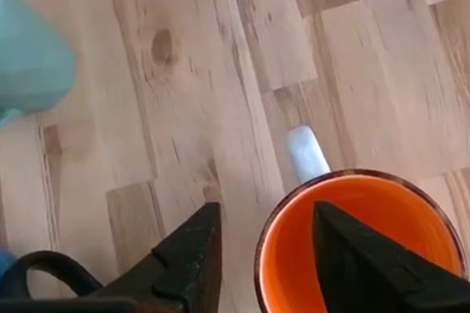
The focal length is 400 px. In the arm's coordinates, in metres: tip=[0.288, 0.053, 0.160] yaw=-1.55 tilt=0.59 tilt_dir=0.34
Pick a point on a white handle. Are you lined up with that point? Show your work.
White handle: pixel (307, 160)
Where the gripper would land: (290, 224)
Offset right in the picture ≈ 0.009 m
Offset up in the picture ≈ 0.030 m
Picture right, in the arm's axes = (cos(yaw), sin(yaw)) = (cos(-1.55), sin(-1.55)) = (0.021, -1.000)
Picture up, in the arm's axes = (-sin(yaw), cos(yaw)) = (1.000, 0.021)
Move = offset right * picture right + offset up * picture up = 0.009 * (0.021, -1.000) + 0.030 * (1.000, 0.021) = (0.030, -0.008) m
Goal = tip + move = (0.288, 0.053) + (0.030, -0.008) = (0.318, 0.045) m
Length of the move = sqrt(0.030^2 + (-0.008)^2) = 0.031 m
Lined up (within 0.02 m)? 0.031 >= 0.02, so no
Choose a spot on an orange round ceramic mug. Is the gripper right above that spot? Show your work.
Orange round ceramic mug: pixel (380, 199)
Where the gripper would land: (290, 224)
Offset right in the picture ≈ 0.040 m
Offset up in the picture ≈ 0.011 m
Picture right, in the arm's axes = (cos(yaw), sin(yaw)) = (cos(-1.55), sin(-1.55)) = (0.021, -1.000)
Picture up, in the arm's axes = (-sin(yaw), cos(yaw)) = (1.000, 0.021)
Move = offset right * picture right + offset up * picture up = 0.040 * (0.021, -1.000) + 0.011 * (1.000, 0.021) = (0.012, -0.040) m
Goal = tip + move = (0.288, 0.053) + (0.012, -0.040) = (0.300, 0.013) m
Length of the move = sqrt(0.012^2 + (-0.040)^2) = 0.042 m
Lined up (within 0.02 m)? 0.042 >= 0.02, so no
